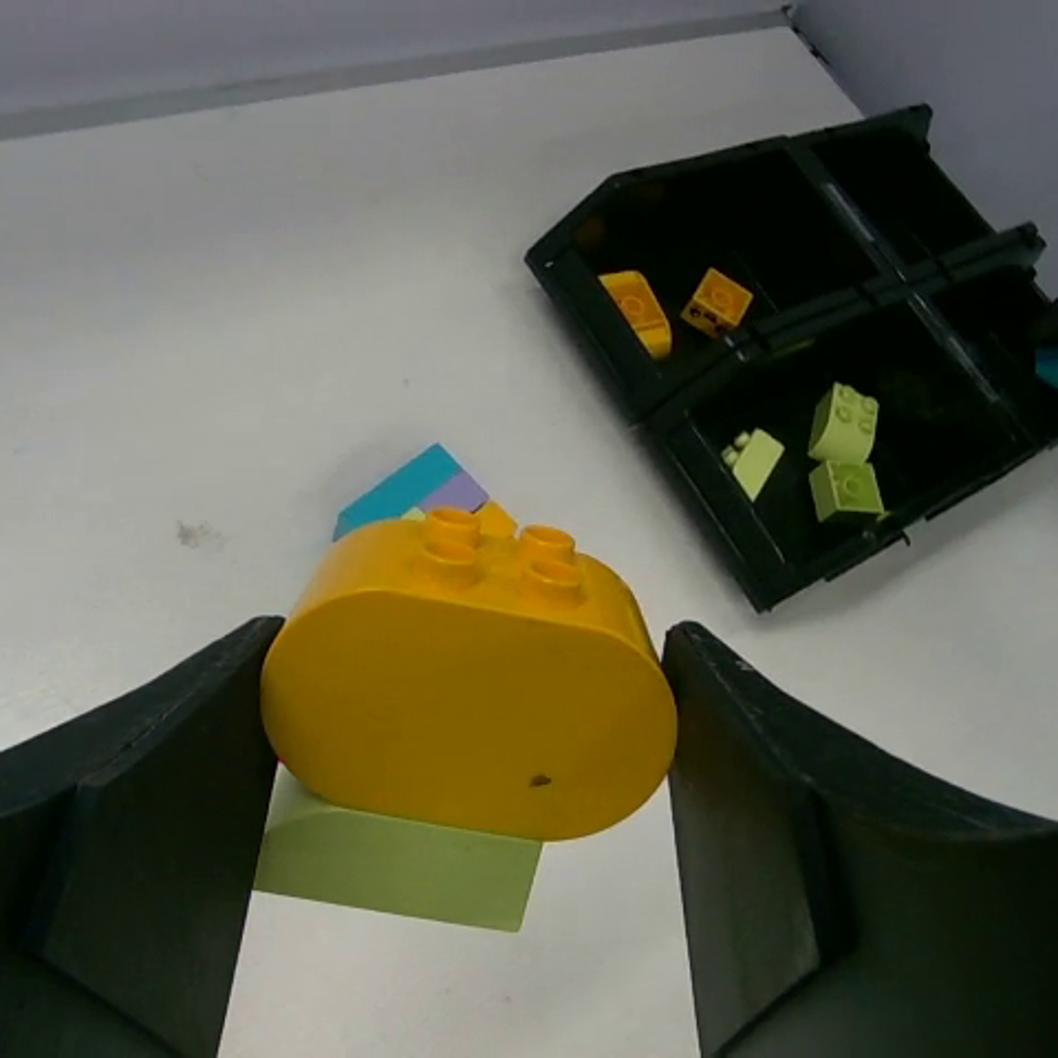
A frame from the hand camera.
**Question:** Which of the orange lego at column 459, row 677 and the little yellow-green plastic lego brick at column 847, row 417 is at the front, depth-wise?
**Answer:** The orange lego.

**Question:** i need the depth for the black divided plastic tray at column 891, row 292
In cm, please. No need to be exact. Spell it out.
**Answer:** Forty-nine centimetres.

**Question:** 9 centimetres: is the orange lego at column 459, row 677 wider than that? True or false?
**Answer:** False.

